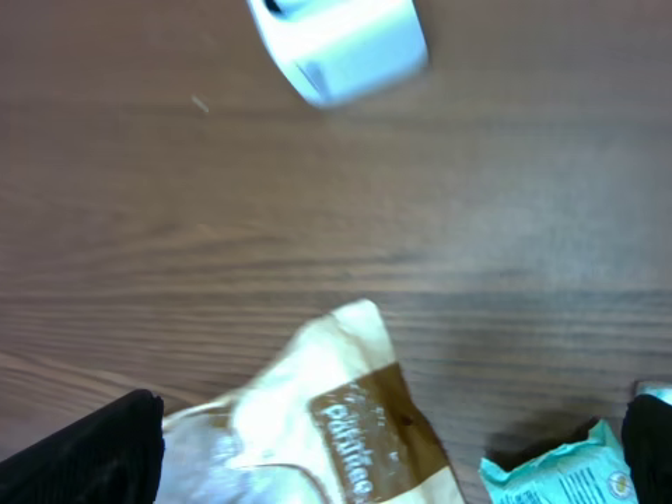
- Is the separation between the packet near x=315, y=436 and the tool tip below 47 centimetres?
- Yes
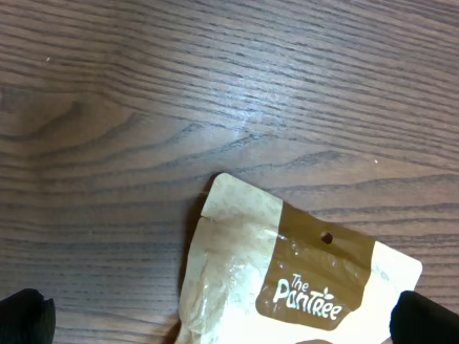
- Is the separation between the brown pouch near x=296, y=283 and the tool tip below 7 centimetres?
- No
